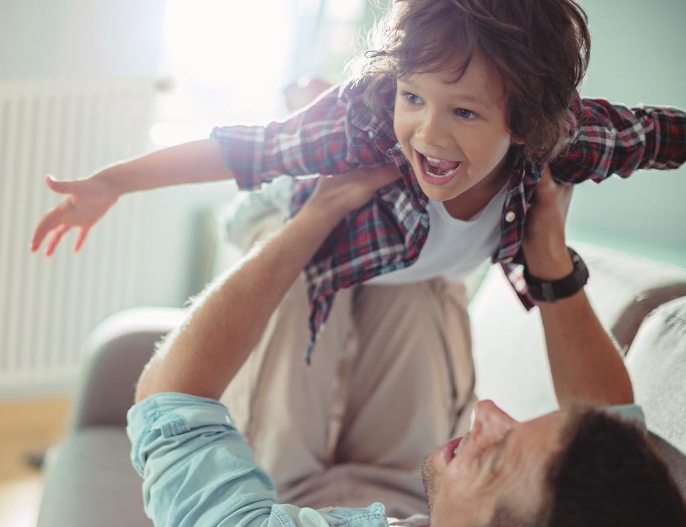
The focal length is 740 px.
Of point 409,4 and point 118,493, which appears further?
point 118,493

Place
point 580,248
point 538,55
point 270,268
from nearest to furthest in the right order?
1. point 538,55
2. point 270,268
3. point 580,248

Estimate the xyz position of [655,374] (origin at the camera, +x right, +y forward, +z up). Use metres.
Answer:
(0.43, 1.03, -0.15)

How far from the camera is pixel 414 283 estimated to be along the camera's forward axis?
133 centimetres

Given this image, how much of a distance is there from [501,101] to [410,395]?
66cm

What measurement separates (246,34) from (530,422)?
7.84 feet

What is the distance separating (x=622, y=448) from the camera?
2.27 ft

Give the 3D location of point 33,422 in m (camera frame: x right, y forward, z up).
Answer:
(-0.98, 2.35, -0.51)

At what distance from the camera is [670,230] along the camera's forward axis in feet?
4.51

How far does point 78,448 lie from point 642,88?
1240 mm

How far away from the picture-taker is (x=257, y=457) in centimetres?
129

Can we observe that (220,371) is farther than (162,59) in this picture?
No

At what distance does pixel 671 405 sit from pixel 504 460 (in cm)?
33

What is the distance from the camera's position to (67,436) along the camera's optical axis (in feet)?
4.97

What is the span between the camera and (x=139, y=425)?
35.4 inches

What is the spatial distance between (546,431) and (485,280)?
99cm

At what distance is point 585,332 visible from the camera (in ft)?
3.50

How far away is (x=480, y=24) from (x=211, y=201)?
6.39 feet

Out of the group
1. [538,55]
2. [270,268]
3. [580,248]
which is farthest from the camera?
[580,248]

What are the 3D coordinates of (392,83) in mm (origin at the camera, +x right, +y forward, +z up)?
(63, 935, 228)

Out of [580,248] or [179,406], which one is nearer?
[179,406]

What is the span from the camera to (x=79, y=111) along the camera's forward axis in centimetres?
224

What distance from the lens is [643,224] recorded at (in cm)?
145
